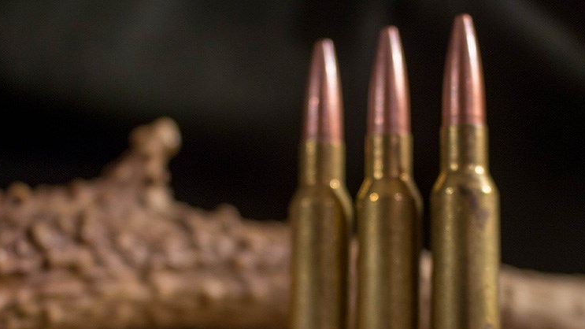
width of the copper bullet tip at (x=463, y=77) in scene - 0.7 cm
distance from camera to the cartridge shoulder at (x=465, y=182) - 21.2 cm
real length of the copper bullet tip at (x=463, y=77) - 1.9 cm
